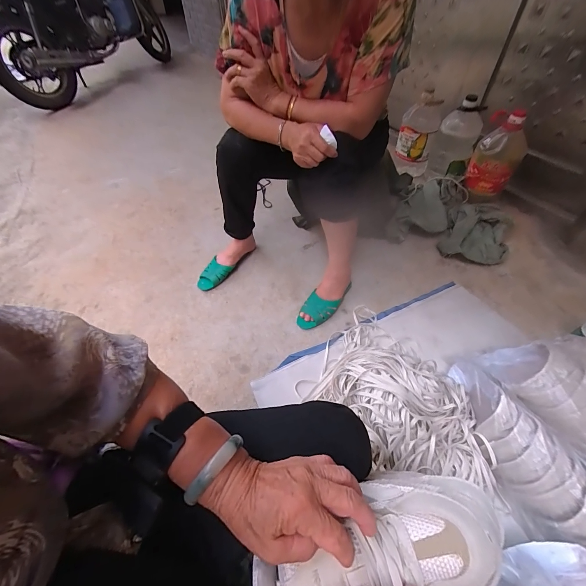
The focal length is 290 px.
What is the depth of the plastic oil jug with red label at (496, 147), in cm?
105.4
